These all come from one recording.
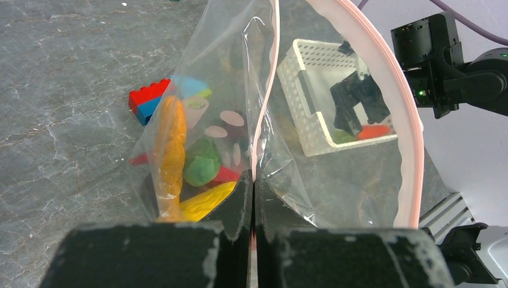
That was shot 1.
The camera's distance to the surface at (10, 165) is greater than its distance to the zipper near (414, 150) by 15.9 centimeters.
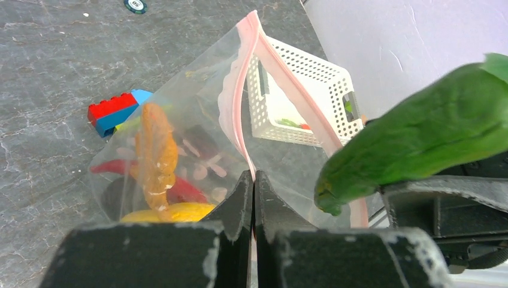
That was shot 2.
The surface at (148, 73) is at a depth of 45.6 centimeters.
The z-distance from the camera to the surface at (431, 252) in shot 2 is 3.2 centimeters.
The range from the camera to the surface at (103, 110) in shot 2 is 36.4 centimeters.
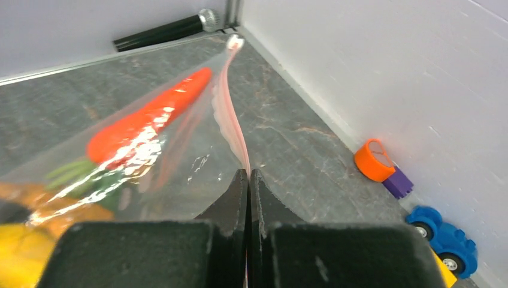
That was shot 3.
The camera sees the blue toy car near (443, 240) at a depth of 34.3 centimeters.
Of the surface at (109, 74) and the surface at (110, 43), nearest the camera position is the surface at (109, 74).
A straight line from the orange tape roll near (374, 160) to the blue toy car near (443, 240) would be 13.4 centimeters long.
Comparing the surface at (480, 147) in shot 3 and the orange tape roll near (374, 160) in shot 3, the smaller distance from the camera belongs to the surface at (480, 147) in shot 3.
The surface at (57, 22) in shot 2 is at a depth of 39.8 centimeters.
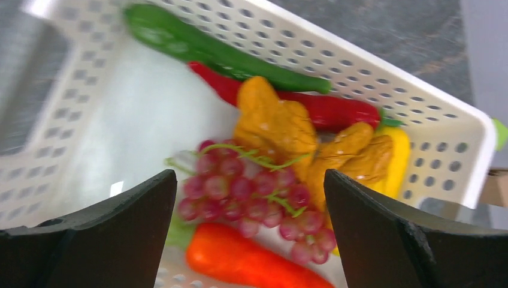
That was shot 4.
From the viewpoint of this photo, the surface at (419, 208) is 20.3 centimeters away.
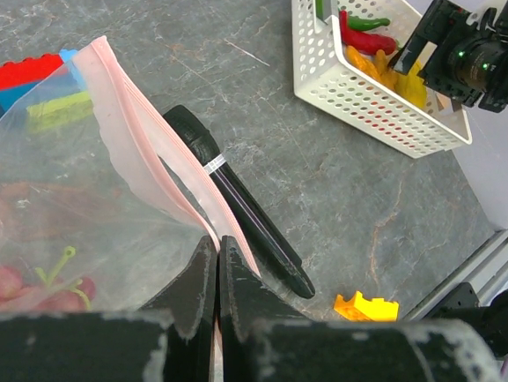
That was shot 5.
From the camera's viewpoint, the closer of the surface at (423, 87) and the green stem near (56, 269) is the green stem near (56, 269).
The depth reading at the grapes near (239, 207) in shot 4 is 19.8 centimeters.
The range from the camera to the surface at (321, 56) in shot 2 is 80.4 centimeters.
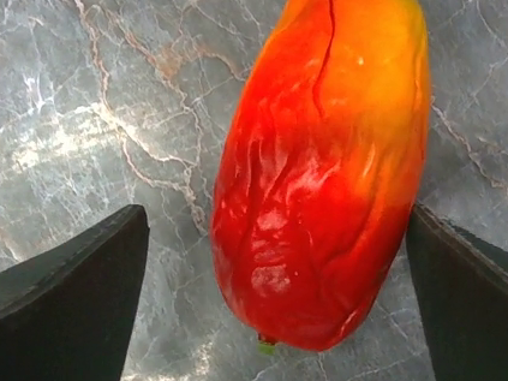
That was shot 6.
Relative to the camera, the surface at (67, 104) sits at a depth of 17.9 centimeters.
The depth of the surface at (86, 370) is 10.6 centimeters.
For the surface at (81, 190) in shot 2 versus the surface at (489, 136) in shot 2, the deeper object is the surface at (81, 190) in shot 2.
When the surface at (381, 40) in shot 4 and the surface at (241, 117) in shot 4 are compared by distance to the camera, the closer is the surface at (241, 117) in shot 4.
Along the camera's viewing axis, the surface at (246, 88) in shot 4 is 19.4 centimeters out.
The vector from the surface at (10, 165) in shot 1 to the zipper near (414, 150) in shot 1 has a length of 39.2 centimeters.
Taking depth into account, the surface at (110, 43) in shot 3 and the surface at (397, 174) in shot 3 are 57.7 centimeters apart.
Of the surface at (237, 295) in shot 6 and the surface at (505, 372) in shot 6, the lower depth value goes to the surface at (505, 372) in shot 6.
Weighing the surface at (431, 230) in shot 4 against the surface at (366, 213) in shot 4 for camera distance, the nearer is the surface at (431, 230) in shot 4.
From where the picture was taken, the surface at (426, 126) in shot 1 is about 70.9 centimeters away.
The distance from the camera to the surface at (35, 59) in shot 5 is 30.1 centimeters.
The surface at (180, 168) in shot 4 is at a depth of 22.0 centimeters.
